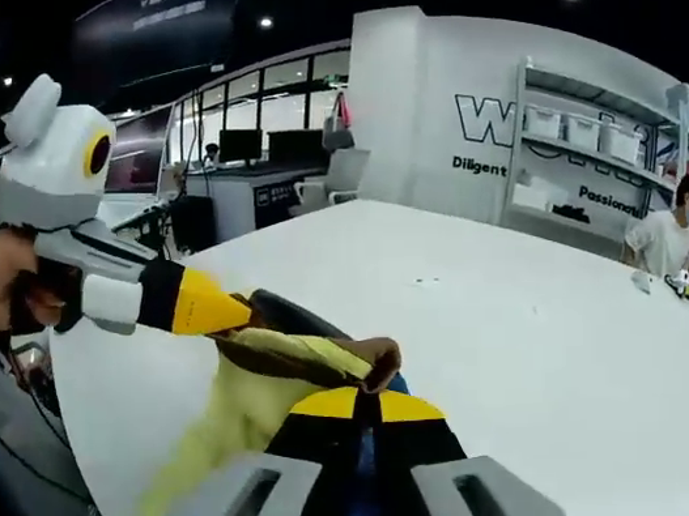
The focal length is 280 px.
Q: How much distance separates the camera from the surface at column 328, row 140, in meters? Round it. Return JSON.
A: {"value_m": 2.50}
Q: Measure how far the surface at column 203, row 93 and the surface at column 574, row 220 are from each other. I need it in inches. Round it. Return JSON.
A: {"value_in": 247}
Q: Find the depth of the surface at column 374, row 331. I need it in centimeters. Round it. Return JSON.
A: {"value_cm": 36}
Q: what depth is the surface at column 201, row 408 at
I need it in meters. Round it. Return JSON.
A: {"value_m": 0.22}
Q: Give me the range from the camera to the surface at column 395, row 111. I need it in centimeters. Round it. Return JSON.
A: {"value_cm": 232}
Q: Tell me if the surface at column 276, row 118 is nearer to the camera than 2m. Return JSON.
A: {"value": false}
